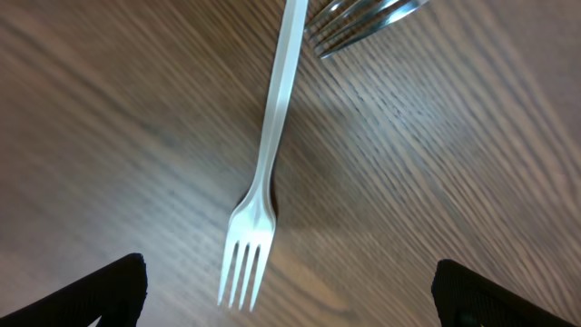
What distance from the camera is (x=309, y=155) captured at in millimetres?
160

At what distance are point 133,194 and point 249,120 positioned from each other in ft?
0.256

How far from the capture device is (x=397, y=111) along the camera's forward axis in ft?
0.505

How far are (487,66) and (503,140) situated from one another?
0.136 ft

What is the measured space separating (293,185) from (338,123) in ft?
0.136

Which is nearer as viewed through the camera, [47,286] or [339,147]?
[339,147]

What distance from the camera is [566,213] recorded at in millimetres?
174

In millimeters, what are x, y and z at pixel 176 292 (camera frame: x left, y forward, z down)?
(72, 184, 80)

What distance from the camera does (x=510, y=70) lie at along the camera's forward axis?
14.9 centimetres

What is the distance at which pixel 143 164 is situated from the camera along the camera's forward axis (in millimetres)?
159

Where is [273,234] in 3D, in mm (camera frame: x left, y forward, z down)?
(10, 173, 41)

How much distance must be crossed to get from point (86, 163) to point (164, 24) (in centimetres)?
8.5

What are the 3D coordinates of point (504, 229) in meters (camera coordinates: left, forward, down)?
(-0.128, 0.176, 0.039)

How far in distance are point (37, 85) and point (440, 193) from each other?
22.1cm

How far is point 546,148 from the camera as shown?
0.162 m

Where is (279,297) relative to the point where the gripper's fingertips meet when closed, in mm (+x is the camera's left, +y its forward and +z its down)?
(7, 91, 51)

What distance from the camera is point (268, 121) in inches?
6.03

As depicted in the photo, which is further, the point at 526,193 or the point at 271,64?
the point at 526,193

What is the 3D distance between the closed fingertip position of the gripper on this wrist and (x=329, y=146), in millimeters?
80

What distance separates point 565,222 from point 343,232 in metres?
0.134

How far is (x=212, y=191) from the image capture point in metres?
0.165

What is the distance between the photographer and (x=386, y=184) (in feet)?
0.544

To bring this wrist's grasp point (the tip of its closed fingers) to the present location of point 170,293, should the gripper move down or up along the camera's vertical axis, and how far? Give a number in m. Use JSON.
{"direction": "down", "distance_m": 0.048}

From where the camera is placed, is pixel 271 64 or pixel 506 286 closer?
pixel 271 64

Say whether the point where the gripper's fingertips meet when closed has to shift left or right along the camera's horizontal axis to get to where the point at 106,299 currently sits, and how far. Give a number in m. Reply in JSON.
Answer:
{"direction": "left", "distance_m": 0.047}
